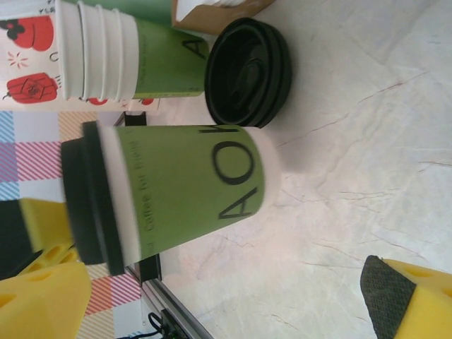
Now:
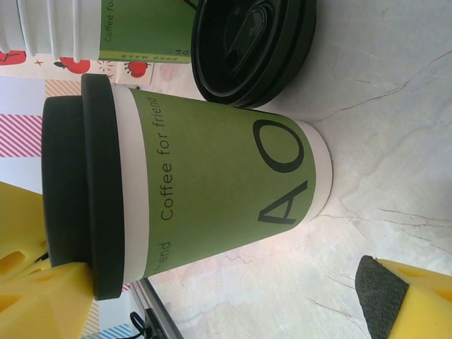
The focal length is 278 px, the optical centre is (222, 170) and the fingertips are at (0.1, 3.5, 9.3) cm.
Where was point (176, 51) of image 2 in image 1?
[189, 88]
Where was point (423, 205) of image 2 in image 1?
[361, 186]
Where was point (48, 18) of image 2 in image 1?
[103, 75]
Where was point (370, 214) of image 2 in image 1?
[334, 196]
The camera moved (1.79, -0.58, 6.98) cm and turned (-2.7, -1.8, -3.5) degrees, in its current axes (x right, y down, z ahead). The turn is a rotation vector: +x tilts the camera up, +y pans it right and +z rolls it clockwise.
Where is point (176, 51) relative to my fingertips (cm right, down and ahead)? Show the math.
Same point in image 1: (189, 88)
Lens distortion: small
Without the rotation = (189, 88) rotated by (2.7, 1.8, 3.5) degrees = (203, 72)
Parallax in x = 203 - 176 = 27 px
Pixels from centre = 203 - 222 = -19 px
Depth = (focal length · move right - pixels from centre · move ahead) / parallax = (278 · 1.79 - (-19) · 6.98) / 27 = (497.62 - (-132.62)) / 27 = 630.24 / 27 = 23.3 cm
Right of the camera = (x - centre x) · depth / focal length = (176 - 222) · 23.3 / 278 = -3.9 cm
Down from the camera = (y - centre y) · depth / focal length = (51 - 170) · 23.3 / 278 = -10.0 cm
From the fingertips = (right, down, depth) - fingertips = (-3.9, -10.0, 23.3) - (0.1, 3.5, 9.3) = (-4.0, -13.5, 14.0) cm
Between the fingers? no
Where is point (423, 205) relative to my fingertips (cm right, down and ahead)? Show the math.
Same point in image 1: (361, 186)
Lens distortion: small
Without the rotation = (361, 186) rotated by (2.7, 1.8, 3.5) degrees = (371, 182)
Parallax in x = 371 - 423 = -52 px
Pixels from centre = 371 - 222 = 149 px
Depth = (focal length · move right - pixels from centre · move ahead) / parallax = (278 · 1.79 - 149 · 6.98) / (-52) = (497.62 - 1040.02) / (-52) = -542.4 / (-52) = 10.4 cm
Right of the camera = (x - centre x) · depth / focal length = (423 - 222) · 10.4 / 278 = 7.5 cm
Down from the camera = (y - centre y) · depth / focal length = (205 - 170) · 10.4 / 278 = 1.3 cm
From the fingertips = (right, down, depth) - fingertips = (7.5, 1.3, 10.4) - (0.1, 3.5, 9.3) = (7.4, -2.2, 1.1) cm
Between the fingers? no
